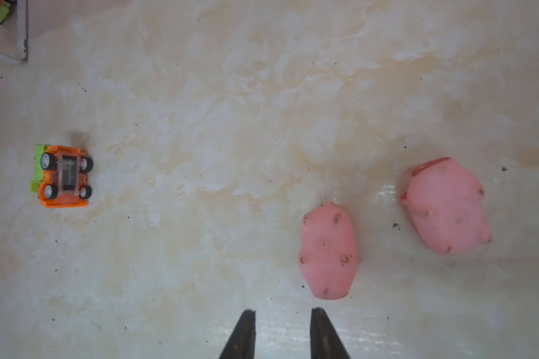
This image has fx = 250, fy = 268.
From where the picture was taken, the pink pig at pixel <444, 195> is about 11.2 cm away.
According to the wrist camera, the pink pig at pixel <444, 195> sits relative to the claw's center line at 3.2 cm up.
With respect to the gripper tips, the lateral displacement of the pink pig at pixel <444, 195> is 7.5 cm to the right.
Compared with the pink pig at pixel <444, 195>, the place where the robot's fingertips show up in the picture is lower.
